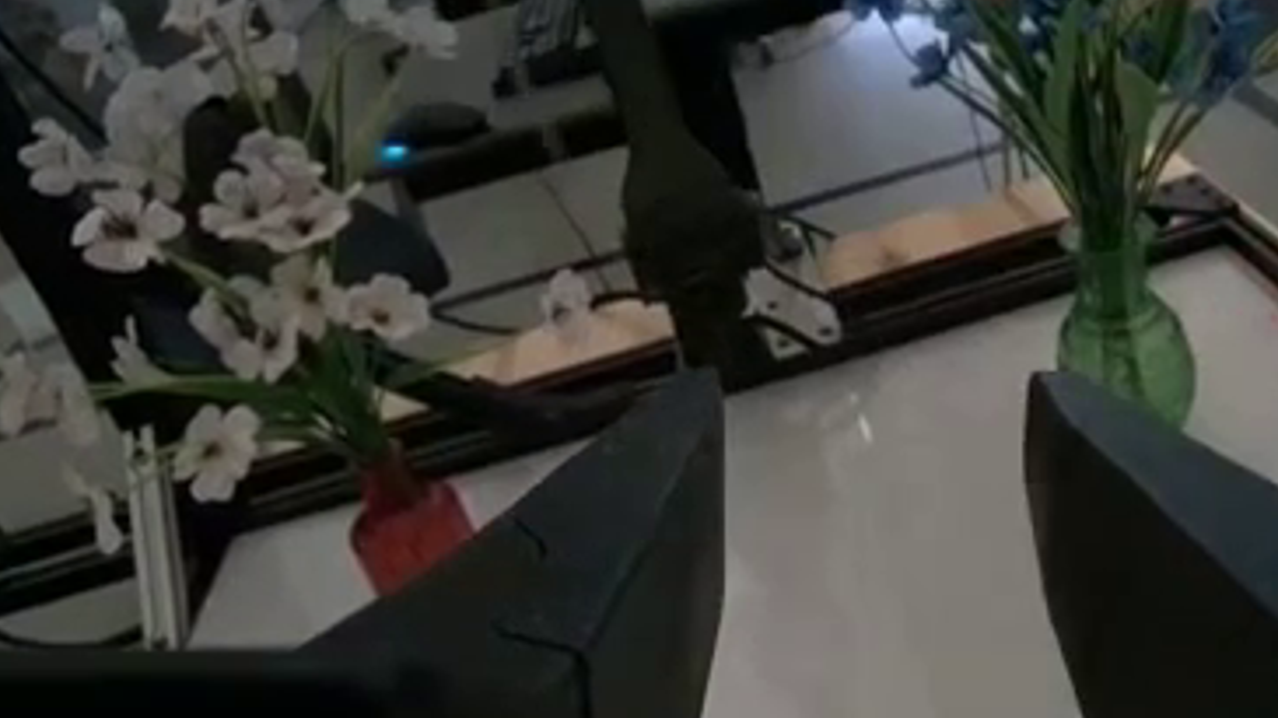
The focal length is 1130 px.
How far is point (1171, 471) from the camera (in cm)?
8.0
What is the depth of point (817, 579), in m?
0.608
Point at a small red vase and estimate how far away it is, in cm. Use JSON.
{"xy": [411, 527], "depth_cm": 59.1}
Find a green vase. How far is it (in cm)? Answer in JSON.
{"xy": [1122, 344], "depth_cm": 60.9}
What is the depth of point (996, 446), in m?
0.669
